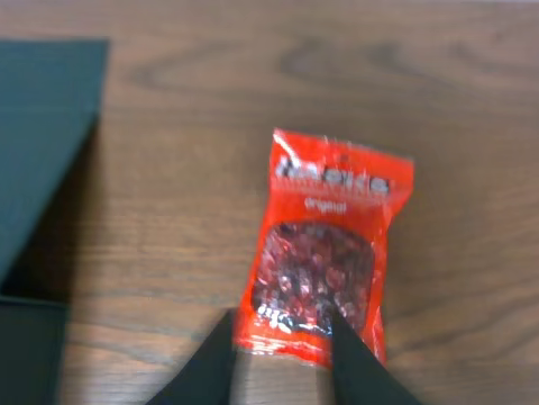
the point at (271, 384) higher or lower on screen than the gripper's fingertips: lower
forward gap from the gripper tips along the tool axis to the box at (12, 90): 26 centimetres
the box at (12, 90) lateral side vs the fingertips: left
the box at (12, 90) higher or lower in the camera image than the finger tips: higher
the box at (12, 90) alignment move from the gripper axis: 24 centimetres to the left / 3 centimetres up
